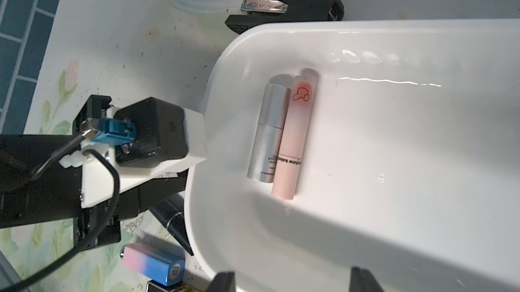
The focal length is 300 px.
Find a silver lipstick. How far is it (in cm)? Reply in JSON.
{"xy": [270, 131], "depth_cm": 24.7}
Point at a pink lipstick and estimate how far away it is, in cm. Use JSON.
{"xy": [294, 140], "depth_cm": 23.8}
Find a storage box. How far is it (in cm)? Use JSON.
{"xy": [455, 29], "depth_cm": 16.0}
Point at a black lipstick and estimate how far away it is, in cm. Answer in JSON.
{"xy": [172, 212], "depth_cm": 29.5}
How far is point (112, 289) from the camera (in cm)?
34.6
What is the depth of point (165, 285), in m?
0.28
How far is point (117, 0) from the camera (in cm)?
43.5
